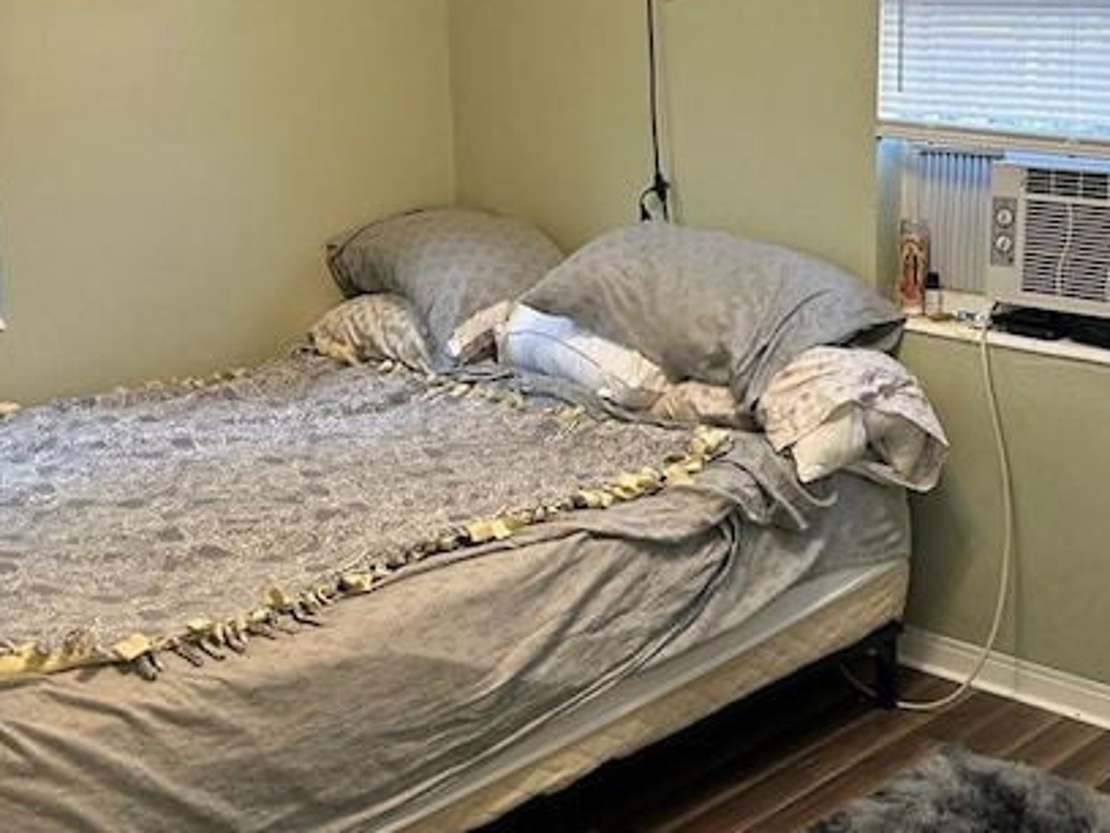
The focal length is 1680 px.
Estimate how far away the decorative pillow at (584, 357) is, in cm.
364.5
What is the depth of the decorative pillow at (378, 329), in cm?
402.3
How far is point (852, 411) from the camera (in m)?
3.338
